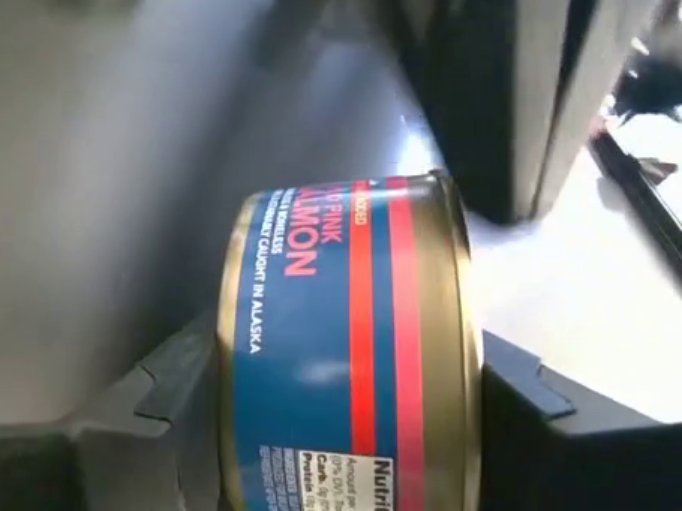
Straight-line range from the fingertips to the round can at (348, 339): 3.0 cm.
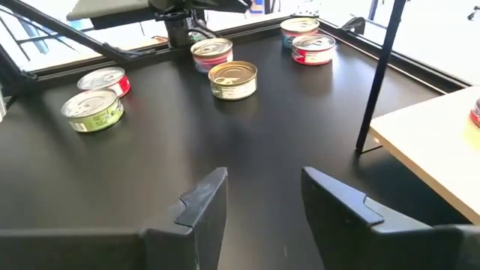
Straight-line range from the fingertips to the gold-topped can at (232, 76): 34.4 cm.
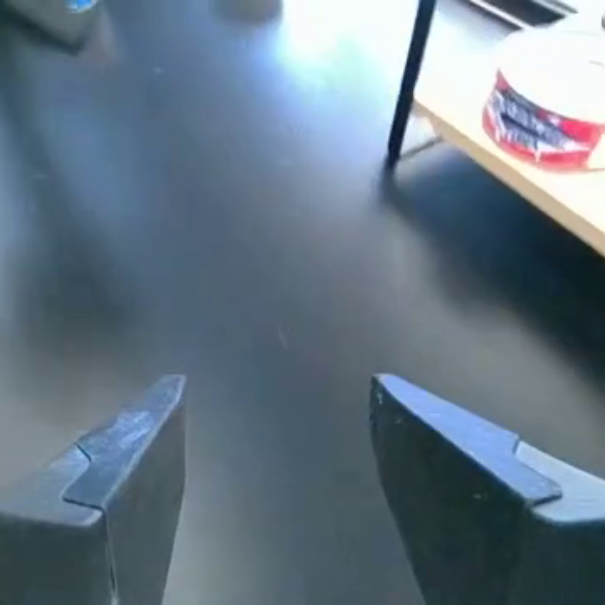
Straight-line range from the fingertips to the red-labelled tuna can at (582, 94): 25.7 cm.
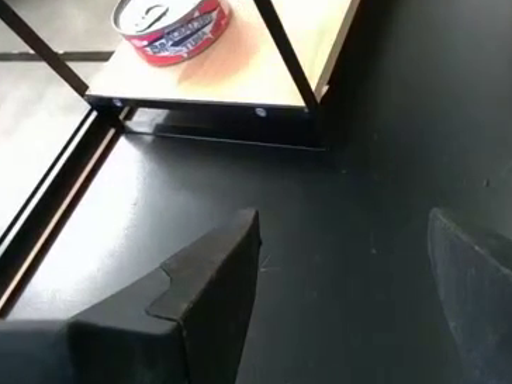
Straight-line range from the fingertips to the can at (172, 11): 27.0 cm.
